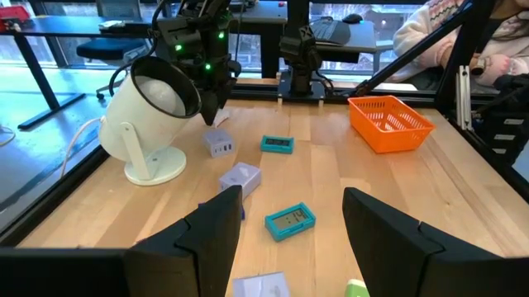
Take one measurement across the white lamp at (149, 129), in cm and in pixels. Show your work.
Physical size ≈ 19.9 cm
Edges: (126, 176), (179, 70)
Apparent size = sqrt((179 - 126)^2 + (176 - 70)^2) = 119 px
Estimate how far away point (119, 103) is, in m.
0.368
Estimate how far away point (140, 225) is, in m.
0.370
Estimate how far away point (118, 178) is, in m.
0.454
